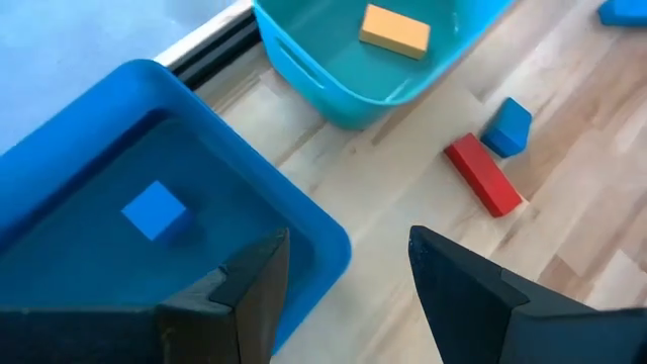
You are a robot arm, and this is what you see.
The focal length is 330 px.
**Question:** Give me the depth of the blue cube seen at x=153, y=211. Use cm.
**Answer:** The blue cube seen at x=153, y=211 sits about 22 cm away.

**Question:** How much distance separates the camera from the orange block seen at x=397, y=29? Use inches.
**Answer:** I'd estimate 12 in.

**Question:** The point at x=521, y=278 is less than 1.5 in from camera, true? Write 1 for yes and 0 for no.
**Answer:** 0

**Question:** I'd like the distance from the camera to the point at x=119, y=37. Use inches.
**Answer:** That's 45 in.

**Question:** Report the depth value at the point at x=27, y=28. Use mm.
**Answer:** Somewhere near 1090 mm.

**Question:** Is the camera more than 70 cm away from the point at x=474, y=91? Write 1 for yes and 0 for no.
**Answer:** 0

